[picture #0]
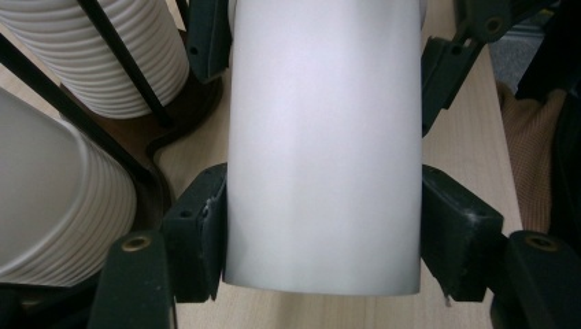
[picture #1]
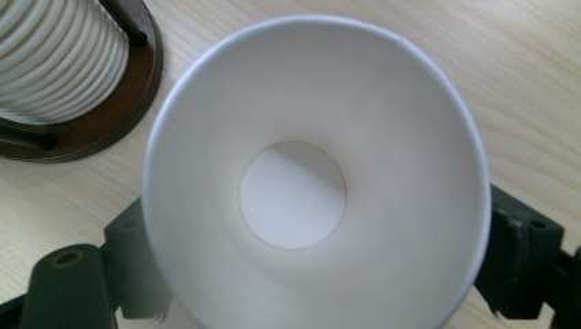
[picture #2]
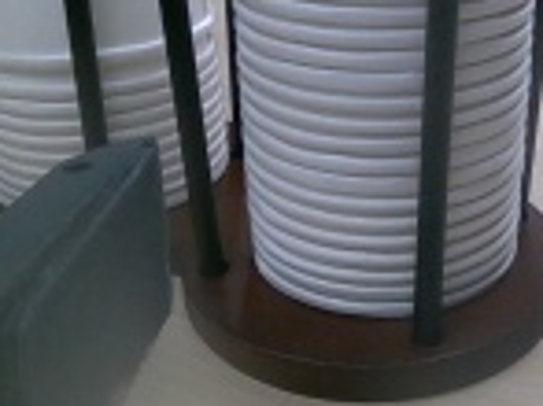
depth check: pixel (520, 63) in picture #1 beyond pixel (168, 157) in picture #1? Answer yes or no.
yes
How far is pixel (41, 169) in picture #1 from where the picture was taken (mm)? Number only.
146
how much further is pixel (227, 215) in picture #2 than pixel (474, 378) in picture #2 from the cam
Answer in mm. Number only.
60
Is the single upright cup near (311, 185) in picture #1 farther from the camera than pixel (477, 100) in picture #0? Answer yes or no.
no
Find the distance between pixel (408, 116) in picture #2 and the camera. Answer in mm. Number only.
175
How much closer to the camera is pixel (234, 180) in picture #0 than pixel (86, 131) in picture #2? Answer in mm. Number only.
152
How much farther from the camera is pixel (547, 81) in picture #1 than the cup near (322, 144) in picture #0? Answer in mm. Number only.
100
